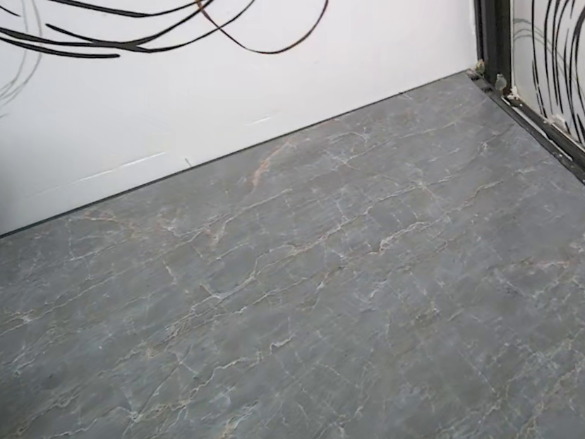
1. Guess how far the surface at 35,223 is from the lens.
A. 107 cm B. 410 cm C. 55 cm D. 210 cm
C
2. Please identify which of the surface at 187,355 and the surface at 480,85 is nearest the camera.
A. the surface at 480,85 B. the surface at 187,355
B
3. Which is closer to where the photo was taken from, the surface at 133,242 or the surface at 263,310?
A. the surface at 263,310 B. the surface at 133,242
A
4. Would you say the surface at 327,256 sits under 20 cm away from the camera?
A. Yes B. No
B
